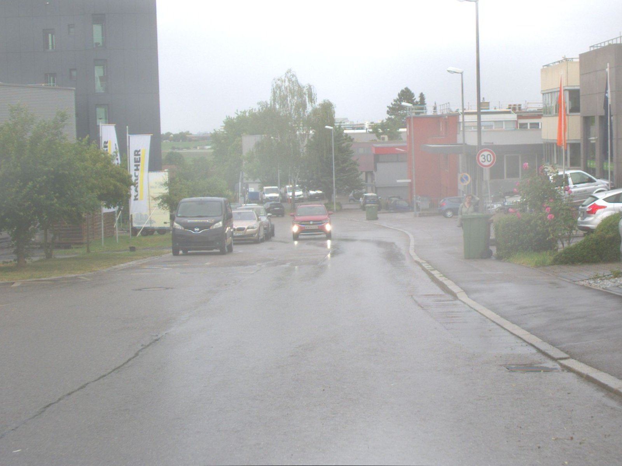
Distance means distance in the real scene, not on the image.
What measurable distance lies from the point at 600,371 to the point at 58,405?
180 inches

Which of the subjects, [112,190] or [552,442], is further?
[112,190]

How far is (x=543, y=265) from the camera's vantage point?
26.1 m

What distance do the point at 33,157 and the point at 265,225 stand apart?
25.4 m

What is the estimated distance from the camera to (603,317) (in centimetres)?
1552

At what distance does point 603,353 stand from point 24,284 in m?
16.0

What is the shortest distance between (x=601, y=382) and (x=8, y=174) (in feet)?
71.5

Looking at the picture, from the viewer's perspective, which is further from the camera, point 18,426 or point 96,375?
point 96,375

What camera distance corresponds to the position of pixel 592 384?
11.0 metres

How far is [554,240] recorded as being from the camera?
30706mm

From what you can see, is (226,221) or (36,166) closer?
(36,166)

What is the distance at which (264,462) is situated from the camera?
26.1 ft

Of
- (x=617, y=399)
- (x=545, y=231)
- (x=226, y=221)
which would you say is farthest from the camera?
(x=226, y=221)

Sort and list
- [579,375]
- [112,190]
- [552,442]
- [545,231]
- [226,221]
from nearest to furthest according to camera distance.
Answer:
[552,442], [579,375], [545,231], [112,190], [226,221]

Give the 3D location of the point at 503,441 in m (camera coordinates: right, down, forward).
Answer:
(1.21, 1.30, 8.40)

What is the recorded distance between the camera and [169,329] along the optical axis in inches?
634

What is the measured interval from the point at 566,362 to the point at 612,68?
60097 millimetres

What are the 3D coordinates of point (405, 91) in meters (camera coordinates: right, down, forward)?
(2.96, -4.39, 41.66)

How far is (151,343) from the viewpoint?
14.7 m

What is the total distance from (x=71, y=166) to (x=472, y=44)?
50.6 ft

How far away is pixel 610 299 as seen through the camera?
17.5m

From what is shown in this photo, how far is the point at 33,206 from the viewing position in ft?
100

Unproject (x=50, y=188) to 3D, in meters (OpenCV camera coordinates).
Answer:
(-6.00, -1.02, 30.72)
